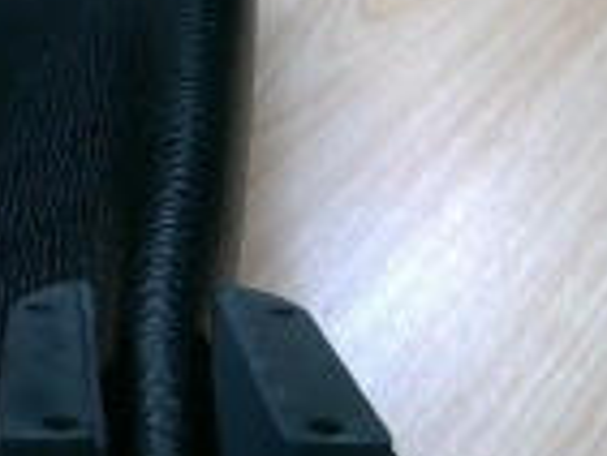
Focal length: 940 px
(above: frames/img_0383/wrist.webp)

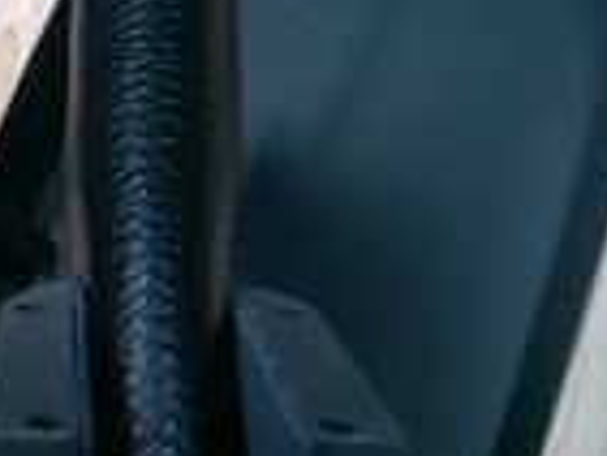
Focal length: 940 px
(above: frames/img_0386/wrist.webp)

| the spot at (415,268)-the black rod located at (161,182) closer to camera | the black rod located at (161,182) |
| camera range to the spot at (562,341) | 22.4 centimetres |
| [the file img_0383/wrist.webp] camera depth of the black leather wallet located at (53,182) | 15.5 centimetres |
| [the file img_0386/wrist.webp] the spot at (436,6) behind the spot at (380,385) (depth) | 4.3 centimetres |
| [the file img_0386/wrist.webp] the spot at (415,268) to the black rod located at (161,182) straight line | 14.2 centimetres |
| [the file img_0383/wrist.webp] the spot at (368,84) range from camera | 21.9 centimetres |
